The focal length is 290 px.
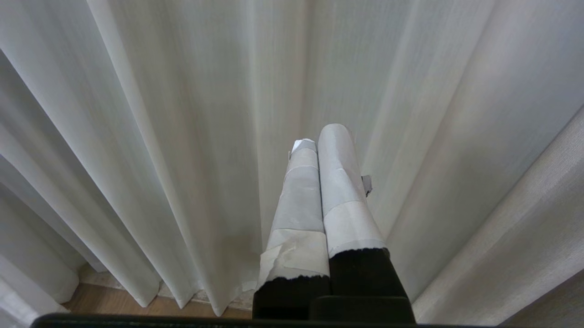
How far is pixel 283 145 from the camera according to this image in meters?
0.50

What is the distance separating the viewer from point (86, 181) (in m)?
0.69

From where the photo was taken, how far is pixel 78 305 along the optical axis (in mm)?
1050

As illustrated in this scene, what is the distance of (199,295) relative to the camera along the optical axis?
1.04m

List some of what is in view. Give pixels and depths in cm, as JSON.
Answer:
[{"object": "wooden floor", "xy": [118, 307], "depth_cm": 104.7}]

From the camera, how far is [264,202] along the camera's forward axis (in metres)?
0.61
